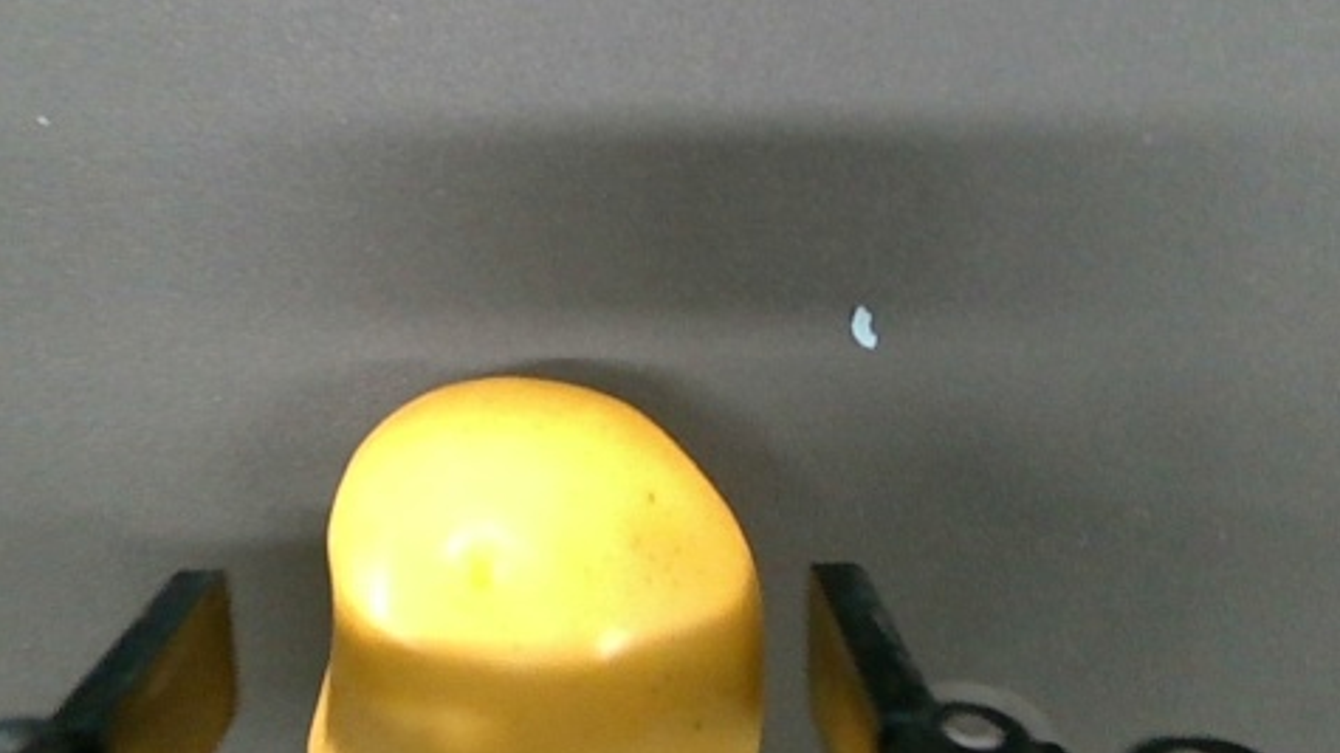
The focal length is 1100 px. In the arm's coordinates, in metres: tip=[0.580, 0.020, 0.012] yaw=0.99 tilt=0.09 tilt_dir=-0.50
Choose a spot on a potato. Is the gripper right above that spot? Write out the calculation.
Potato: pixel (543, 661)
Where the gripper would land: (524, 648)
Offset right in the picture: about 0.005 m
Offset up in the picture: about 0.016 m
Picture right, in the arm's axes = (cos(yaw), sin(yaw)) = (cos(0.99), sin(0.99)) = (0.549, 0.836)
Picture up, in the arm's axes = (-sin(yaw), cos(yaw)) = (-0.836, 0.549)
Move = offset right * picture right + offset up * picture up = 0.005 * (0.549, 0.836) + 0.016 * (-0.836, 0.549) = (-0.011, 0.013) m
Target = tip + move = (0.580, 0.020) + (-0.011, 0.013) = (0.569, 0.033) m
Distance to move = sqrt((-0.011)^2 + 0.013^2) = 0.017 m
Lined up (within 0.02 m)? 0.017 < 0.02, so yes
